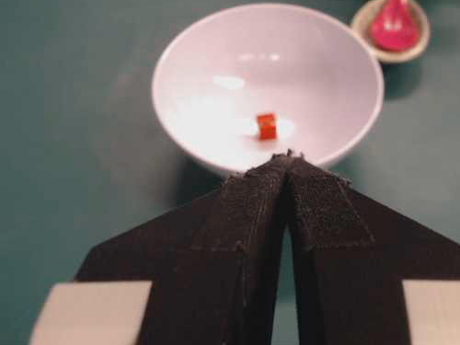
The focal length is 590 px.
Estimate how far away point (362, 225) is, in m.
0.09
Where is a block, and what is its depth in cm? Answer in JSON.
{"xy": [268, 125], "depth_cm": 35.8}
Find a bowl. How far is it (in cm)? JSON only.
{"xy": [277, 63], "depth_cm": 39.1}
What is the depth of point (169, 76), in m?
0.34
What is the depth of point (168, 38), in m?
0.43
